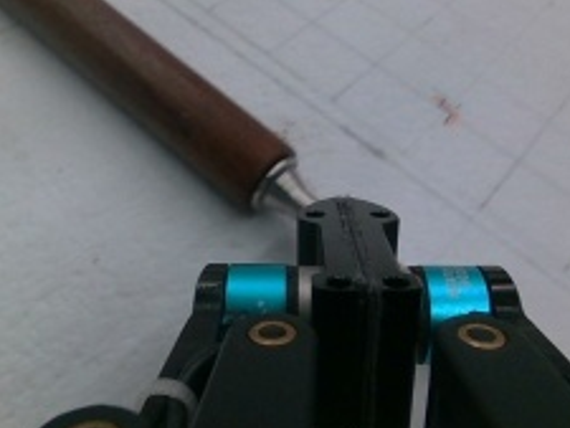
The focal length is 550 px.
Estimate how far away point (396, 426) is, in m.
0.078
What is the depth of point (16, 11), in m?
0.142
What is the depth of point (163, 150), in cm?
13.2
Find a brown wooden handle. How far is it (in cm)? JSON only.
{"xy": [120, 56], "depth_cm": 12.9}
